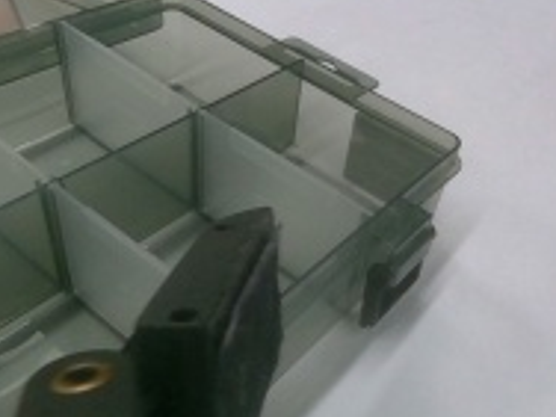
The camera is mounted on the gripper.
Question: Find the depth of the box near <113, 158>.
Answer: about 17.4 cm

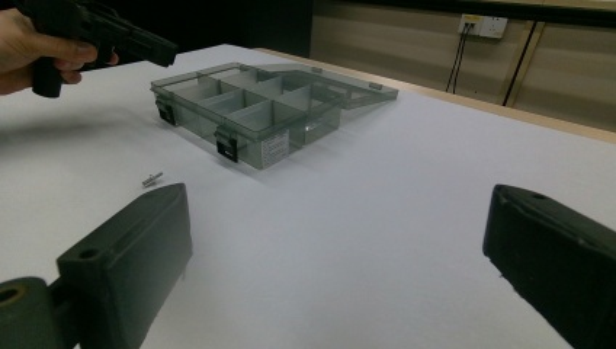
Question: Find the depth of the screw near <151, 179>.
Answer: about 27.8 cm

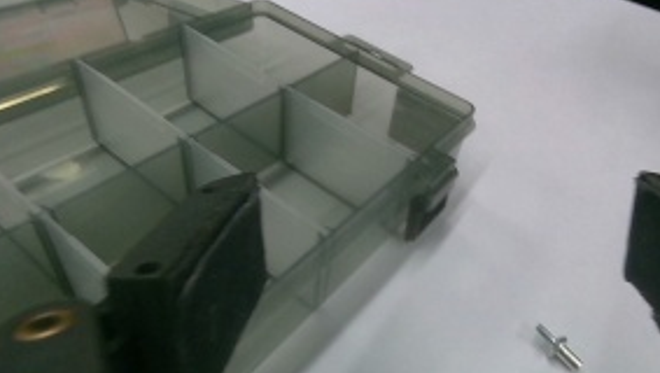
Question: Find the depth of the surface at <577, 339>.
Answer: about 18.0 cm

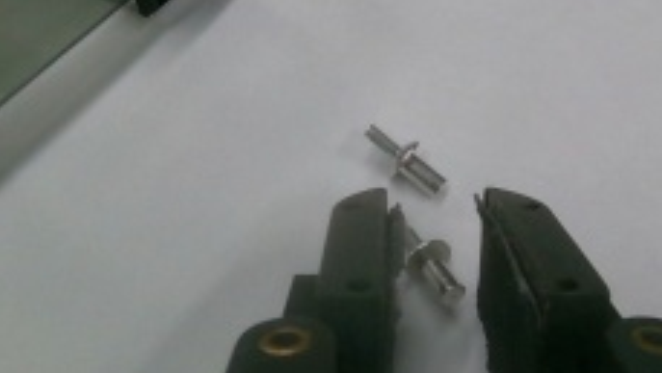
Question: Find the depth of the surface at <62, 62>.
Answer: about 13.9 cm

